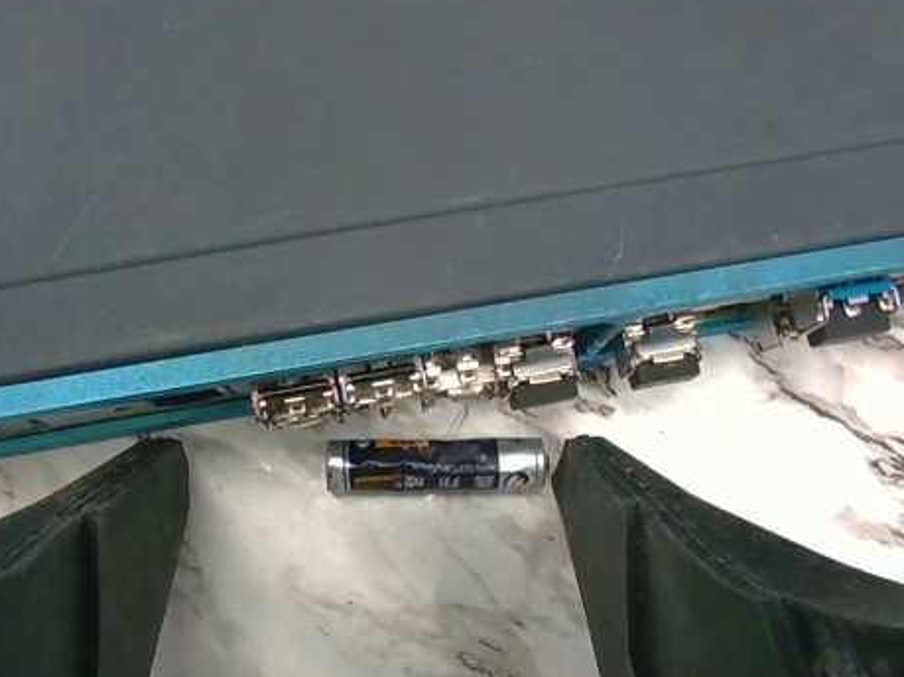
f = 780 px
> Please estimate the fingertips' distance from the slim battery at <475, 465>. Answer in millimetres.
20 mm
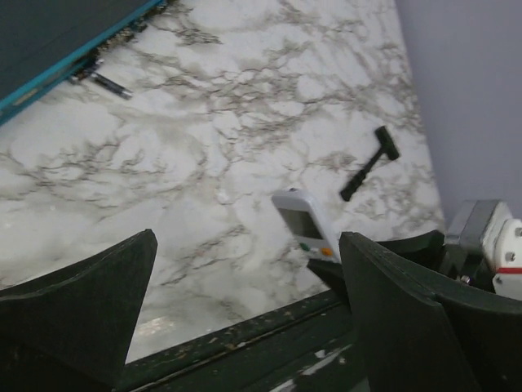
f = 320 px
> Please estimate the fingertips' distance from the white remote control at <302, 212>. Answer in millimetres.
138 mm
